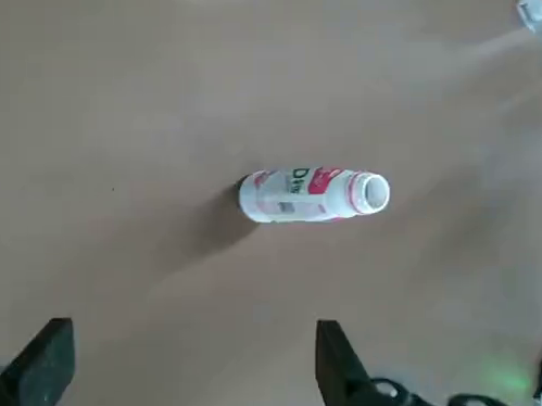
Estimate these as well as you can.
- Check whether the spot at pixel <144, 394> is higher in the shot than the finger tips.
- No.
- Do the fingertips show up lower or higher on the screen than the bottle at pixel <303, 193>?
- The fingertips are lower in the picture.
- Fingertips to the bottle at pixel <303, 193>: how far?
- The fingertips are 297 millimetres from the bottle at pixel <303, 193>.
